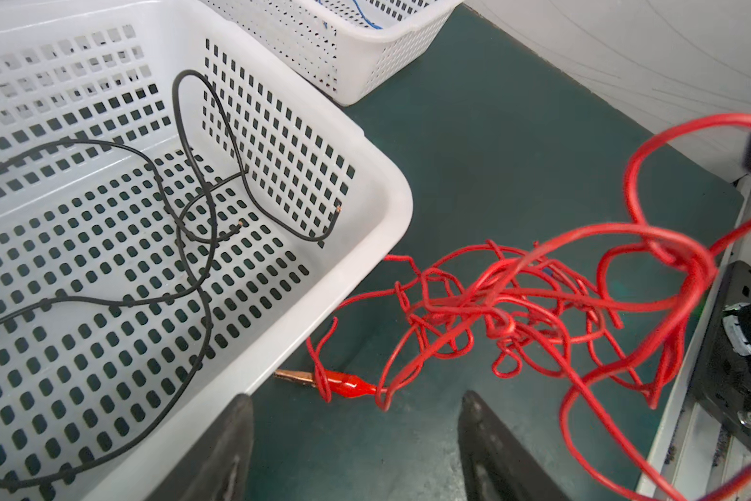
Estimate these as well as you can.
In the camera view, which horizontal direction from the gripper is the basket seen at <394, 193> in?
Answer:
right
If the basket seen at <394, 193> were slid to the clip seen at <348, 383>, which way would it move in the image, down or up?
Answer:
down
